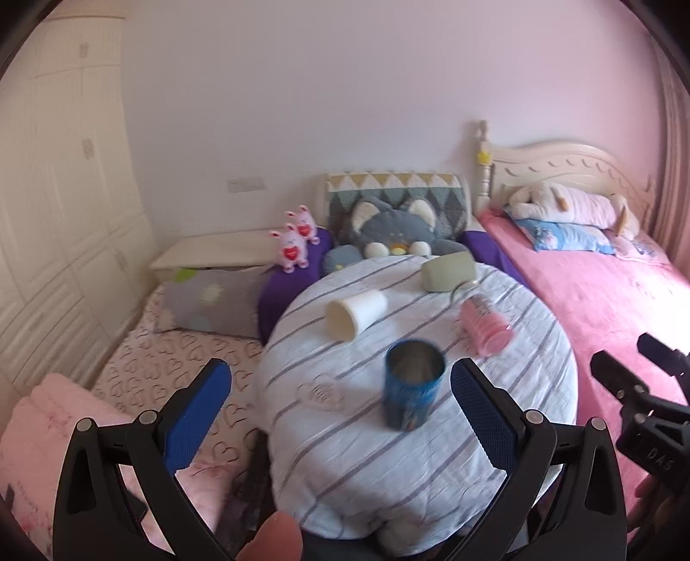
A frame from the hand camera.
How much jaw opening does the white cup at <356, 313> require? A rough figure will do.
My estimate is 2 inches.
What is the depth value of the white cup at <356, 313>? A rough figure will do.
Around 16 inches.
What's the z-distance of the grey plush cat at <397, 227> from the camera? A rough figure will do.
The camera is 42 inches from the grey plush cat at <397, 227>.
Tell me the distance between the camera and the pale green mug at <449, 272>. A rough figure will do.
Maybe 19 inches.
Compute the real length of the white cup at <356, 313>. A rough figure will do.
Roughly 4 inches at its longest.
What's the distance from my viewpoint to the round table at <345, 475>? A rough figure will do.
Close to 10 inches.
